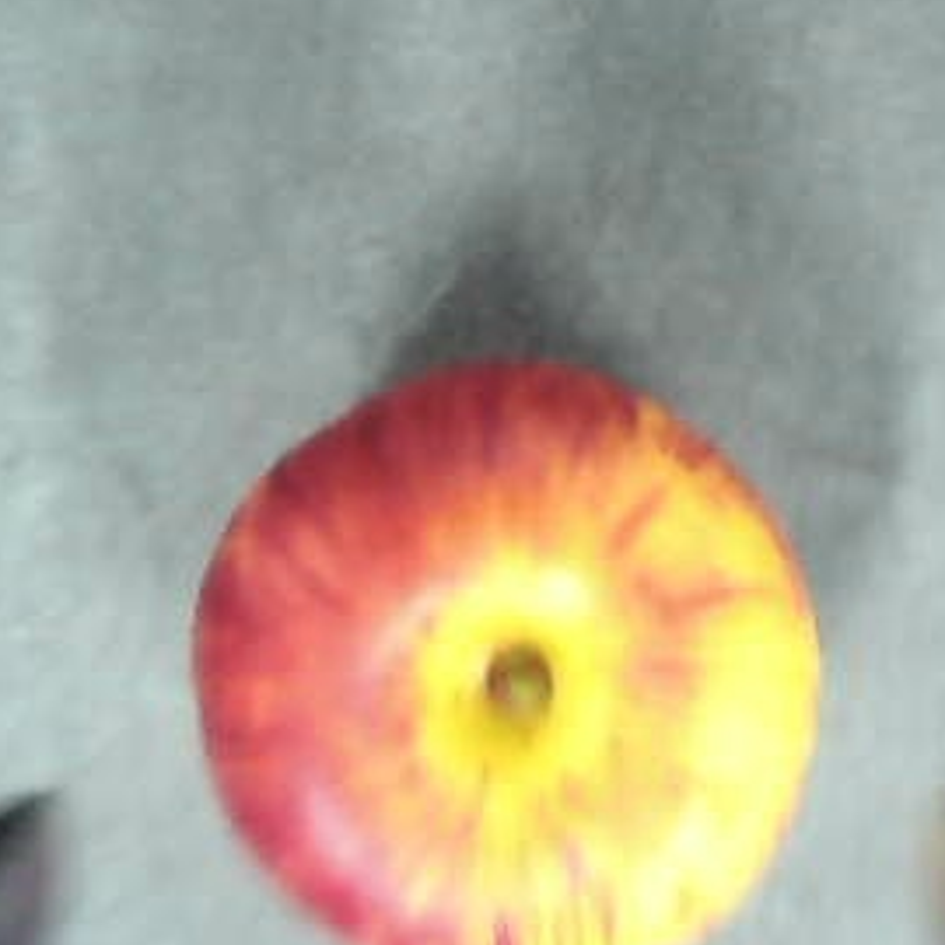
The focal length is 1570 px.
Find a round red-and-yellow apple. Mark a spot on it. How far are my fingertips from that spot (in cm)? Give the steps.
Where the fingertips would meet: at (509, 831), depth ≈ 13.4 cm
Round red-and-yellow apple: at (509, 635), depth ≈ 17.3 cm
Forward = object depth - fingertip depth = 17.3 - 13.4 = 3.9 cm
Right of the fingertips ≈ 0.0 cm
Down from the fingertips ≈ -1.4 cm
Distance = √(forward² + right² + down²) = √(3.9² + 0.0² + (-1.4)²) = 4.1 cm
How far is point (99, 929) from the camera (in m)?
0.25
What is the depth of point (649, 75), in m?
0.22
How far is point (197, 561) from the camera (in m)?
0.23
